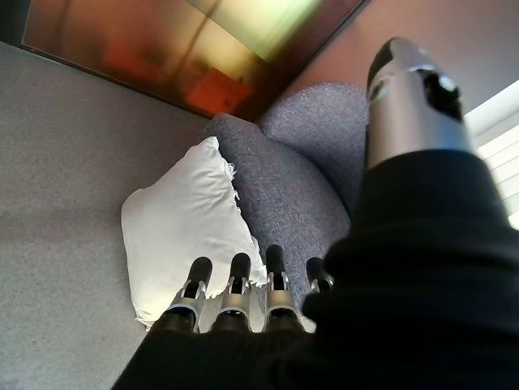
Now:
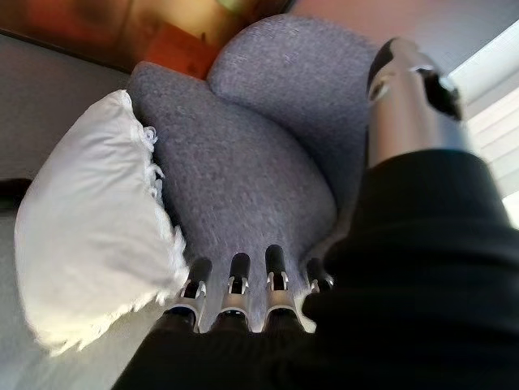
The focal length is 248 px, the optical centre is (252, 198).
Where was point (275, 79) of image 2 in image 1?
[310, 125]
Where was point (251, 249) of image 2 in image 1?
[305, 256]
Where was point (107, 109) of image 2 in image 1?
[206, 151]
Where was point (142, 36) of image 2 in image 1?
[193, 78]
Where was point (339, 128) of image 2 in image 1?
[356, 164]
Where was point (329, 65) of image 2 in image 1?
[352, 117]
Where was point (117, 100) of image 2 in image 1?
[212, 144]
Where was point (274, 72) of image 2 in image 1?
[310, 121]
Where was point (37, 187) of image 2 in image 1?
[155, 204]
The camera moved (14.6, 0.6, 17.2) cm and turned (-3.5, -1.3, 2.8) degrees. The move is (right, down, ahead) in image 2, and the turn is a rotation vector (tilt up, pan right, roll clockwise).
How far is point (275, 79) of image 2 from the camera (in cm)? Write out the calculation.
In image 1: (310, 125)
Lens distortion: small
Corrected for the turn = (310, 125) rotated by (3.5, 1.3, -2.8) degrees = (313, 105)
Disparity in x = 313 − 275 = 38 px
Pixels from centre = 313 − 252 = 61 px
Depth = (focal length × move right − pixels from centre × move ahead) ÷ disparity = (248 × 14.6 − 61 × 17.2) ÷ 38 = (3620.8 − 1049.2) ÷ 38 = 2571.6 ÷ 38 = 67.7 cm
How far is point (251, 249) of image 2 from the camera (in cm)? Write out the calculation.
In image 1: (305, 256)
Lens distortion: small
Corrected for the turn = (305, 256) rotated by (3.5, 1.3, -2.8) degrees = (313, 238)
Disparity in x = 313 − 251 = 62 px
Pixels from centre = 313 − 252 = 61 px
Depth = (focal length × move right − pixels from centre × move ahead) ÷ disparity = (248 × 14.6 − 61 × 17.2) ÷ 62 = (3620.8 − 1049.2) ÷ 62 = 2571.6 ÷ 62 = 41.5 cm
